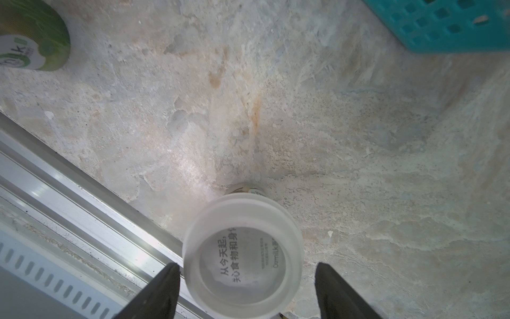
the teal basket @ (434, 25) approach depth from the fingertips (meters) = 0.07
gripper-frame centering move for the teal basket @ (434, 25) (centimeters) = 11 right and 11 up
